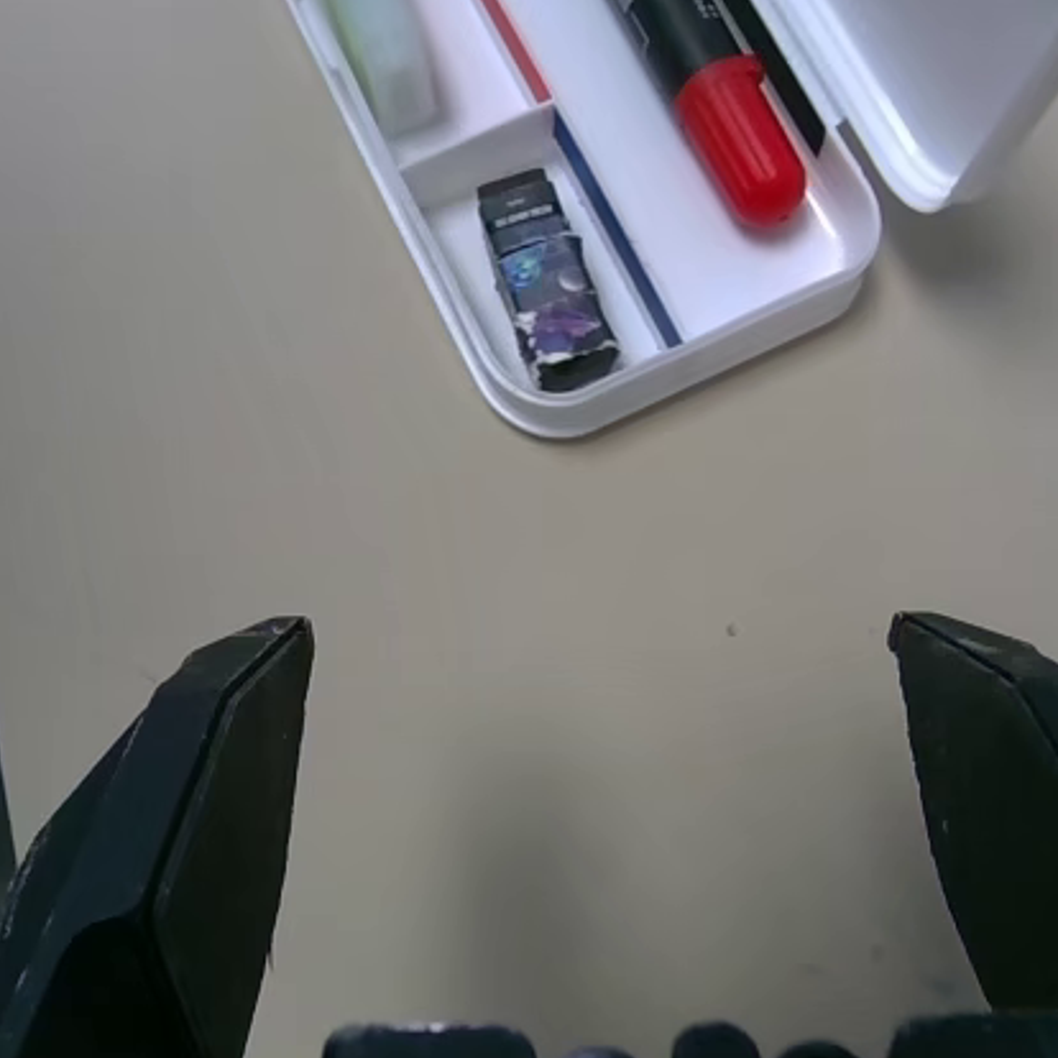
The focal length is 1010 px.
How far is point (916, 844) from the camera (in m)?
0.191
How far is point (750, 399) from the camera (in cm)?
21.2
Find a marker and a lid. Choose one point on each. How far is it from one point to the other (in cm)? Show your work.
Marker: at (698, 60), depth ≈ 20.6 cm
Lid: at (941, 72), depth ≈ 18.0 cm
Difference across the image ≈ 4.2 cm
Depth difference = 20.6 − 18.0 = 2.6 cm
Straight-line distance = √(difference across the image² + depth difference²) = √(4.2² + 2.6²) = 4.9 cm
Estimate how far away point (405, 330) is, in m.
0.214
